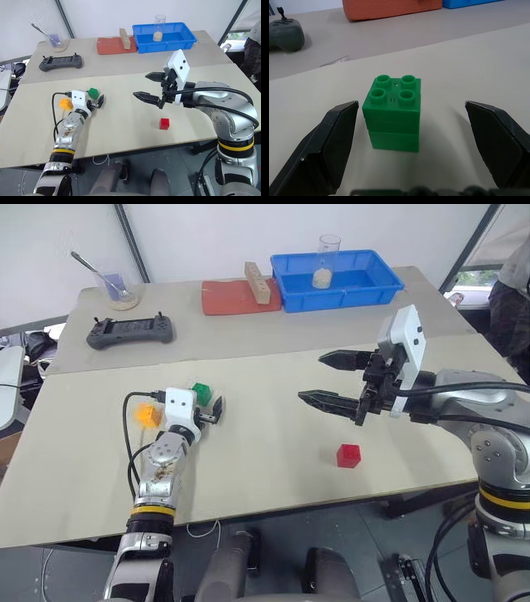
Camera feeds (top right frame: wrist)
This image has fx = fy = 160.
What's the green cube at (393, 114)'s width, in millimeters? No need to be exact. Reply in plain English. In reality, the green cube at (393, 114) is 30 millimetres wide.
How long is the green cube at (393, 114) at its longest point, in millimeters? No need to be exact. Reply in plain English. In real life, the green cube at (393, 114) is about 46 millimetres long.
